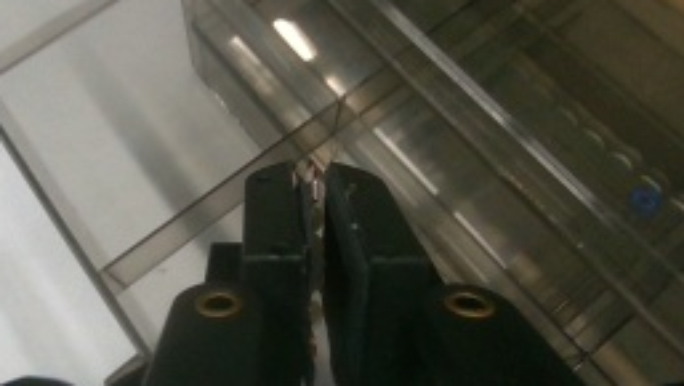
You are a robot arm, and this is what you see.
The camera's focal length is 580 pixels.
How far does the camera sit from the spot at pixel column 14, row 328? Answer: Roughly 7.3 inches from the viewpoint.
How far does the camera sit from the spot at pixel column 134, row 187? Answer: Roughly 8.3 inches from the viewpoint.
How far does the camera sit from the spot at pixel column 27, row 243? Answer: Roughly 7.8 inches from the viewpoint.
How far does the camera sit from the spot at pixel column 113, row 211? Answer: Roughly 8.1 inches from the viewpoint.
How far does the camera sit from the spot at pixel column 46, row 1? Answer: Roughly 5.5 inches from the viewpoint.
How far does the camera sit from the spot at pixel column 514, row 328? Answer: Roughly 2.8 inches from the viewpoint.
